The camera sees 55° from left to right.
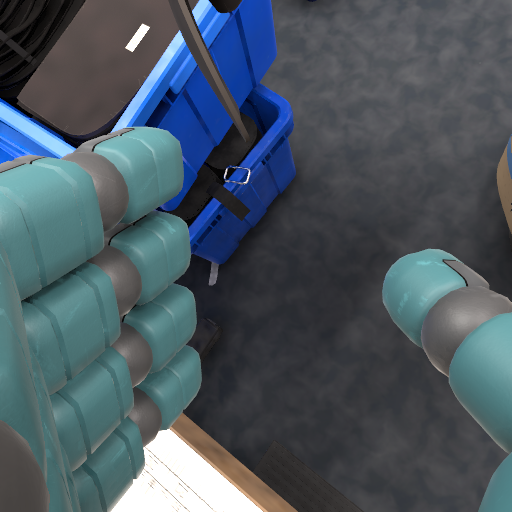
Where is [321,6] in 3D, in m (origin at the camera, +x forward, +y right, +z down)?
(1.239, 0.165, -0.629)

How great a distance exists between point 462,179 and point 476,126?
0.408 ft

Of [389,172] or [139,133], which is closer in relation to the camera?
[139,133]

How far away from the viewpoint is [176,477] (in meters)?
0.301

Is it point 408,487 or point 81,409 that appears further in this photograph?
point 408,487

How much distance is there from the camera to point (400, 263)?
163 mm

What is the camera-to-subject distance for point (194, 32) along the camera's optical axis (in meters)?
0.327

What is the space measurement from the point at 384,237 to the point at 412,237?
58mm

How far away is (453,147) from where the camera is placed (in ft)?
3.496

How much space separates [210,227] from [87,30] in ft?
1.200

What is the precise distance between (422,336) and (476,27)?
1.196 m

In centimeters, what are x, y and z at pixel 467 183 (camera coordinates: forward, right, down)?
(104.0, 44.8, -15.3)

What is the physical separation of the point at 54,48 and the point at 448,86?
835mm

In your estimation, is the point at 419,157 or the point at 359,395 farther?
the point at 419,157

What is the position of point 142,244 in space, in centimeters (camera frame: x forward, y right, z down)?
(14.7, -3.4, -0.3)

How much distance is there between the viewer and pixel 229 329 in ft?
3.643

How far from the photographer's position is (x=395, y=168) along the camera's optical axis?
1.090 meters

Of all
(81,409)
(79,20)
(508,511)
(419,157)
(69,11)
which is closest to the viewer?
(508,511)

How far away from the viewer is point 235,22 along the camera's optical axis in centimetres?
67.2

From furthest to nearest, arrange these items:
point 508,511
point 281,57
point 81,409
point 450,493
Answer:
point 281,57, point 450,493, point 81,409, point 508,511

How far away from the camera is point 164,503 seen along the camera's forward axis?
0.983 feet

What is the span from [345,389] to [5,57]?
2.784 ft

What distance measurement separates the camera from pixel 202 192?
90.9 centimetres
